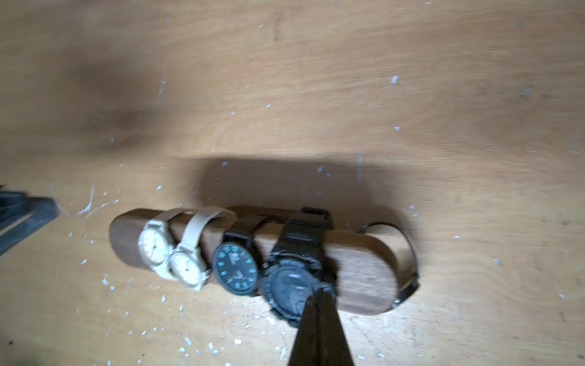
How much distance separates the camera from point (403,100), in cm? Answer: Approx. 22.4 cm
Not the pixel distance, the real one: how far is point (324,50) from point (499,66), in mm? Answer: Approx. 162 mm
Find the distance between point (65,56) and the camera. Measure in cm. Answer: Approx. 40.5 cm
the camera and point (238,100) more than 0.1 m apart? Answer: Yes
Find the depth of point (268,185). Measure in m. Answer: Approx. 0.276 m
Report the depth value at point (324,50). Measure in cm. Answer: Approx. 25.3 cm
